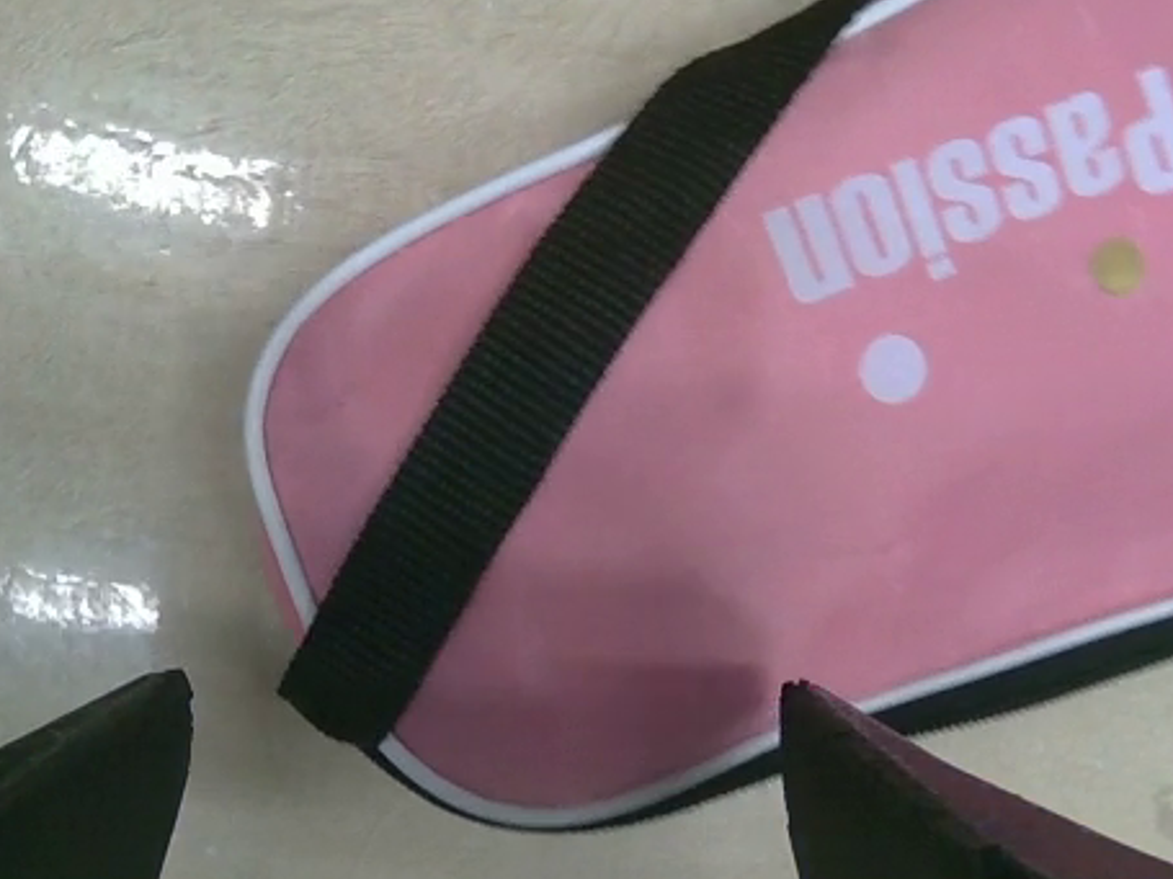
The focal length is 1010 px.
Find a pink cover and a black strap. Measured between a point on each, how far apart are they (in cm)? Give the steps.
Pink cover: at (895, 454), depth ≈ 16.7 cm
Black strap: at (552, 338), depth ≈ 16.1 cm
Offset in the image plane ≈ 6.0 cm
Depth offset = 16.7 − 16.1 = 0.6 cm
Total distance = √(offset in the image plane² + depth offset²) = √(6.0² + 0.6²) = 6.0 cm
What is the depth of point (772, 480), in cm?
16.8
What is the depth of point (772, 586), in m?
0.170
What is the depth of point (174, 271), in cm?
17.0
